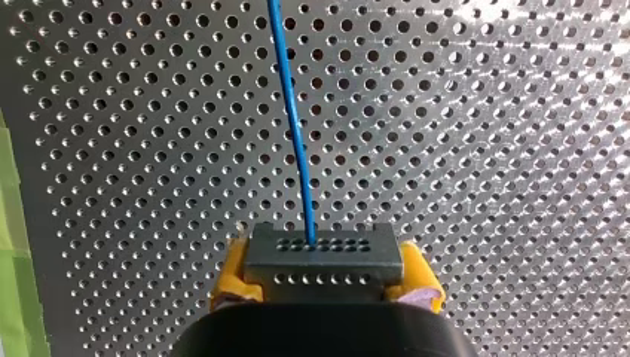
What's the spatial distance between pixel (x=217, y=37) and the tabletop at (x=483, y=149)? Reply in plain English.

Best guess: 22.0 cm.

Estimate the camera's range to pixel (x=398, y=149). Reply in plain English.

Roughly 35.3 cm.

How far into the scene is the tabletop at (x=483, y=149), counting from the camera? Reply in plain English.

About 35.7 cm.

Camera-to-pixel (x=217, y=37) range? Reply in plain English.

Approximately 31.9 cm.

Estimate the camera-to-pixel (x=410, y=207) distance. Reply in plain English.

Roughly 37.7 cm from the viewpoint.

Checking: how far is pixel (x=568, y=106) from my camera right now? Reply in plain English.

About 34.3 cm from the camera.

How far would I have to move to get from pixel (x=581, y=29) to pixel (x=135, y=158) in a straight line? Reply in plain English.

Straight line: 34.5 cm.

